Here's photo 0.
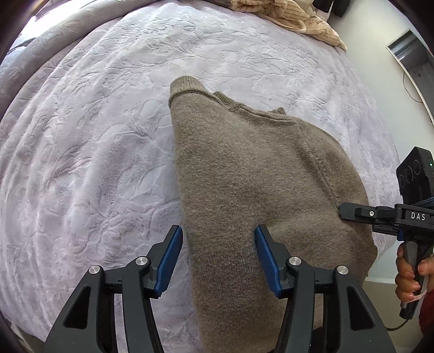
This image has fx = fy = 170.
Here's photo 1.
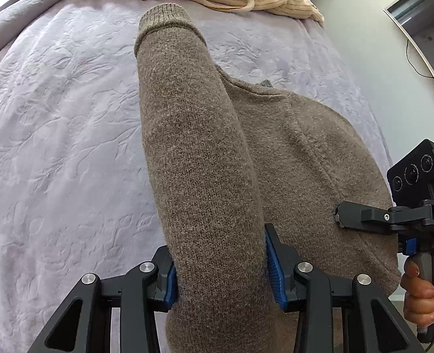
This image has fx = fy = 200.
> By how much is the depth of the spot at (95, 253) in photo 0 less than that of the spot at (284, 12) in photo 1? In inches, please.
12.7 inches
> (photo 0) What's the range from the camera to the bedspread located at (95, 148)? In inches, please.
about 5.6 inches
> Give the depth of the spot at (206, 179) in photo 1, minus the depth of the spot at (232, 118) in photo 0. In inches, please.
-2.9 inches
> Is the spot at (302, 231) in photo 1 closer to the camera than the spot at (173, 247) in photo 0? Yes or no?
no
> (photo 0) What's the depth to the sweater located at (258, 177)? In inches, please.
about 5.3 inches
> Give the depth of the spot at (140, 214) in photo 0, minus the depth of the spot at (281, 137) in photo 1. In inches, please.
-1.3 inches
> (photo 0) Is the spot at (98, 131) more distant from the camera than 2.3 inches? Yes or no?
yes
